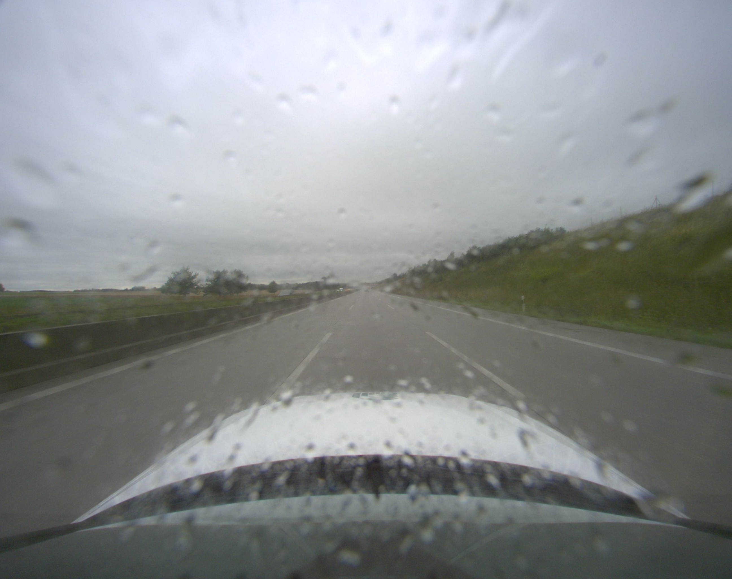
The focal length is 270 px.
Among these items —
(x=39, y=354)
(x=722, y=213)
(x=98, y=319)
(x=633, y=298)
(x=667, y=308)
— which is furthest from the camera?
(x=722, y=213)

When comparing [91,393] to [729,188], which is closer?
[91,393]

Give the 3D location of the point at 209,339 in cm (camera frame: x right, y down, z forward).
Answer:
(-522, 164, 886)

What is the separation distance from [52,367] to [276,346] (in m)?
4.05

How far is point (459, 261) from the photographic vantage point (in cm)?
7219

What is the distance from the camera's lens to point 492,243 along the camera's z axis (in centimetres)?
5775

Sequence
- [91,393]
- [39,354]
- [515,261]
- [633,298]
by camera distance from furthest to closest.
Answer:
[515,261] > [633,298] > [39,354] > [91,393]

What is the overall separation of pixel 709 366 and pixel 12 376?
12.1 m

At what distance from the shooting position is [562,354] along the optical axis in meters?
6.25

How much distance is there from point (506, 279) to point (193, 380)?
34.2 metres

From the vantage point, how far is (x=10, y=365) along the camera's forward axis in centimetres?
444

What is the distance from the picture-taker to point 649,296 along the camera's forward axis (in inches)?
533

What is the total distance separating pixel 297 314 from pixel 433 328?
9.99m

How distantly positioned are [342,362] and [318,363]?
0.62m

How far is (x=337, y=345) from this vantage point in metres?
7.57

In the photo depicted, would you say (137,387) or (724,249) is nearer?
(137,387)

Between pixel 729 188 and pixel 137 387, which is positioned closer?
pixel 137 387

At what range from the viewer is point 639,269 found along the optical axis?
16.8 meters

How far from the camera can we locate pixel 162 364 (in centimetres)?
584

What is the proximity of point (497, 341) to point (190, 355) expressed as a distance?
8184 millimetres

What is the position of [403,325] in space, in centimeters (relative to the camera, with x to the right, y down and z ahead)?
(138, 156, 1161)

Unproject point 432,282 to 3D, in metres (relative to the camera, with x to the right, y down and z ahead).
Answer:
(15.86, -1.43, 70.81)

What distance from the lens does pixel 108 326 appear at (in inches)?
246
